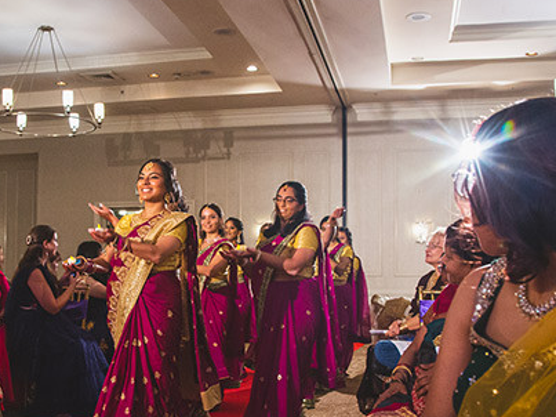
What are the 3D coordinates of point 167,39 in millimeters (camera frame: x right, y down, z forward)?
(-1293, -1952, 7768)

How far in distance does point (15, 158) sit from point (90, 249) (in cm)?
614

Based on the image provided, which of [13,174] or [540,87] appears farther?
[13,174]

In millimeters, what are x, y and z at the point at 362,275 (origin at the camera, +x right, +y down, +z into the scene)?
(961, 784, 7785)

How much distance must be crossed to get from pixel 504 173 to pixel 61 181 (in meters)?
10.4

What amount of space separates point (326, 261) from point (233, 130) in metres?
6.17

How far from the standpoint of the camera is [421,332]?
2.61m

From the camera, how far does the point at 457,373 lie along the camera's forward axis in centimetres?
129

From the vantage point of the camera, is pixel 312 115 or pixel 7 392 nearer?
pixel 7 392

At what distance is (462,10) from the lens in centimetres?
721

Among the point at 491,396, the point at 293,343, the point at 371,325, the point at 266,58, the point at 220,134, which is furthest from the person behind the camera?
the point at 220,134

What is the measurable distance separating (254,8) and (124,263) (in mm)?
3293

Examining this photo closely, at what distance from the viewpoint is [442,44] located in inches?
315

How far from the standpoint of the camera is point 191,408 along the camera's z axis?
13.4 feet

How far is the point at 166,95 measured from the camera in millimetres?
9330

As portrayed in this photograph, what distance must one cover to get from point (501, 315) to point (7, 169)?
1162 cm

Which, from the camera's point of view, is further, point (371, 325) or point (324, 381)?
point (371, 325)

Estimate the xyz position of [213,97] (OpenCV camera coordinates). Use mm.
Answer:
(-917, -1533, 9304)

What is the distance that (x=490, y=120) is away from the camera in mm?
1195

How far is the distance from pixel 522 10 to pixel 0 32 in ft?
18.4

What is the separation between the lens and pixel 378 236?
1005cm

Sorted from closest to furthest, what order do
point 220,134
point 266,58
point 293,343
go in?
point 293,343
point 266,58
point 220,134

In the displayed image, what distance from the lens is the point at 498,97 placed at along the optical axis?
947 centimetres
